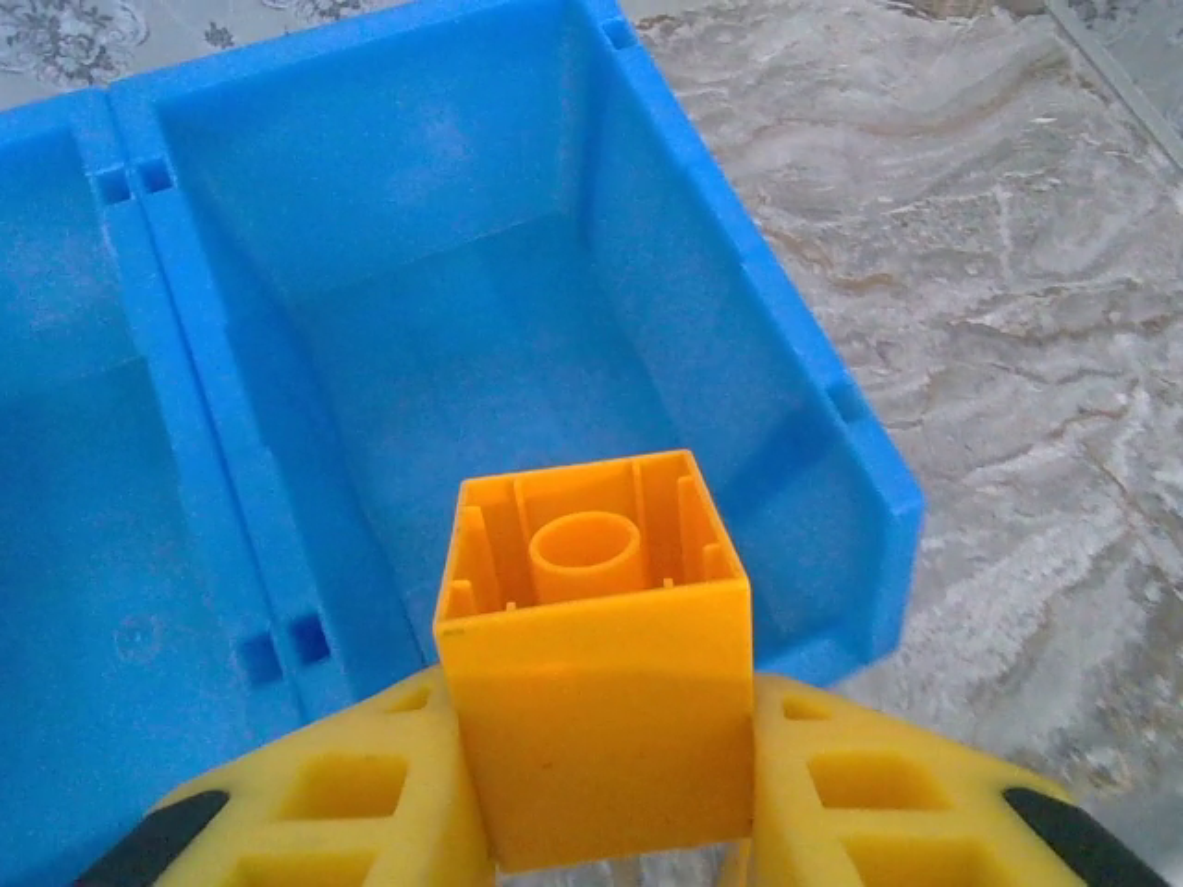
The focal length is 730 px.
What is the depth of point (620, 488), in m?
0.10
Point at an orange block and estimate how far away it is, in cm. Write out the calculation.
Position in the image: (594, 614)
Opposite edges: (448, 681), (750, 640)
Size in pixels = √((750 - 448)² + (681 - 640)²) = 305 px
Actual size ≈ 3.1 cm
Depth = focal length · actual size / size in pixels = 730 · 3.1 / 305 = 7.4 cm
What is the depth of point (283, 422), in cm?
21.1
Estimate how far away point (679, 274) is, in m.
0.24
